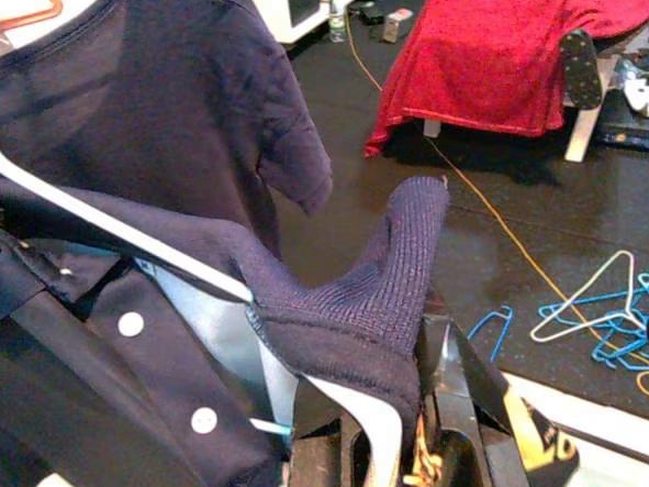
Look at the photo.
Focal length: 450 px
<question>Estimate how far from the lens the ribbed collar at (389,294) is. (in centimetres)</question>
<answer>about 7.0 centimetres</answer>
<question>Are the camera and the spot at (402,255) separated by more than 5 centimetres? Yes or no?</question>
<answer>yes</answer>
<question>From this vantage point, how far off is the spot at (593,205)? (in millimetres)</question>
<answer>about 1132 millimetres</answer>
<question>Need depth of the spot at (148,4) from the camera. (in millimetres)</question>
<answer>about 303 millimetres</answer>
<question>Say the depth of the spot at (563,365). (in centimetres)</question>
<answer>about 87.2 centimetres</answer>
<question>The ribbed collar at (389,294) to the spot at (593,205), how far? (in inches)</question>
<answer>about 50.1 inches</answer>
